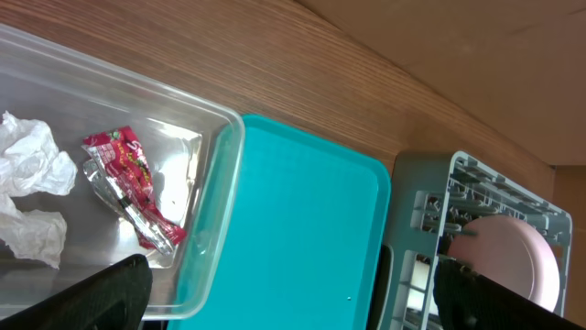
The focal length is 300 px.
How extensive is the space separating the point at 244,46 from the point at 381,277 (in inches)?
16.38

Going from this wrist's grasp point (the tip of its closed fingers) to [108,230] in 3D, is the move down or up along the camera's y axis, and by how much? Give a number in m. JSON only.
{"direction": "down", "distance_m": 0.034}

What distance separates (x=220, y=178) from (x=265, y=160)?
4.02 inches

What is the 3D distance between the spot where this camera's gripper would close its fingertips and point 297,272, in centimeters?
35.4

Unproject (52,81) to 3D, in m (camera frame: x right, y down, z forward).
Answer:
(-0.233, -0.081, 0.284)

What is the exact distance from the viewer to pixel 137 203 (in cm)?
29.2

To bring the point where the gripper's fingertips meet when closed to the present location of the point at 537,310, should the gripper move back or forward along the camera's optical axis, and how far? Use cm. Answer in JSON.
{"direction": "back", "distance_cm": 3.3}

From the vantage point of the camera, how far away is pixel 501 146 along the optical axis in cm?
74.4

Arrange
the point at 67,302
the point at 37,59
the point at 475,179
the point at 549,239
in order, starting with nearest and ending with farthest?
the point at 67,302, the point at 37,59, the point at 475,179, the point at 549,239

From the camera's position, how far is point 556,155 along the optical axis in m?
0.785

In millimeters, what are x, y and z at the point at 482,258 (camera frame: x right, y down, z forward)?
(306, 150, 479)

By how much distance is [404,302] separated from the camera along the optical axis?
1.475 ft

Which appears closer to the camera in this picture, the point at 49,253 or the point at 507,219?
the point at 49,253

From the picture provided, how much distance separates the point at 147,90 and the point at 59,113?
0.396 feet

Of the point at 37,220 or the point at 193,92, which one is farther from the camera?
the point at 193,92

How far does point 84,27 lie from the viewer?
30.6 centimetres

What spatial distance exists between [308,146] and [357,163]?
99 mm

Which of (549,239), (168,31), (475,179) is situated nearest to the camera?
(168,31)

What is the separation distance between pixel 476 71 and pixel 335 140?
0.273 m

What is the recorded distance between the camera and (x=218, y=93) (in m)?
0.376

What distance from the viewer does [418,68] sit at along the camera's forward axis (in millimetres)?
534

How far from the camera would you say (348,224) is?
0.478 meters

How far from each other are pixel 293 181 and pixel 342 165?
3.73 inches

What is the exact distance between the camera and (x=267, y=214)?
0.406 metres

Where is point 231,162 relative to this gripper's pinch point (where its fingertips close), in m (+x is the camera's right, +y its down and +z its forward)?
(-0.058, -0.036, 0.187)

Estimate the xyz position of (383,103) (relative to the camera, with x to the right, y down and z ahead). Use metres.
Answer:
(0.160, -0.111, 0.531)
